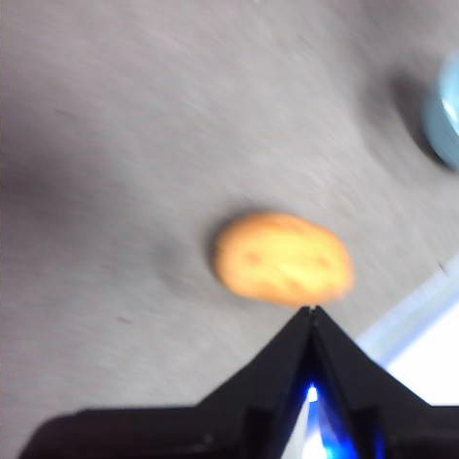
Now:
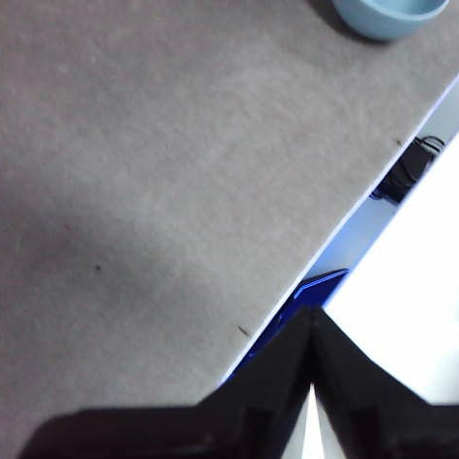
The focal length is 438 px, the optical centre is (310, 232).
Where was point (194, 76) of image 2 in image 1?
[280, 150]
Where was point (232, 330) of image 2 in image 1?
hidden
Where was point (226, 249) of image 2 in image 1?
[260, 331]
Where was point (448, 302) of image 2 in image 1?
hidden
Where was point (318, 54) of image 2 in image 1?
[395, 162]
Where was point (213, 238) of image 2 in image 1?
[251, 315]
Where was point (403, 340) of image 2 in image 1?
out of view
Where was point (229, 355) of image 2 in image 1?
hidden
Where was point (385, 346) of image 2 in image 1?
out of view
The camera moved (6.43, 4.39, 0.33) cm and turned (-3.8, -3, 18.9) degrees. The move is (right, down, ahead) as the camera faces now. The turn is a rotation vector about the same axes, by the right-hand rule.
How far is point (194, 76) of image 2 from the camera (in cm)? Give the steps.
Match in image 1: (280, 150)
Lens distortion: small
With the camera's turn undone = (280, 150) rotated by (3.8, 3, -18.9) degrees = (272, 131)
Shift in x = 272 - 194 = 78 px
Pixels from centre = 272 - 310 = -38 px
Depth = (focal length · move right - pixels from centre · move ahead) / shift = (438 · 6.43 - (-38) · 0.33) / 78 = (2816.34 - (-12.54)) / 78 = 2828.88 / 78 = 36.3 cm
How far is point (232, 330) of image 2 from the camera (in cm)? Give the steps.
Match in image 1: hidden, so can't triangulate
Depth ≈ 30.9 cm
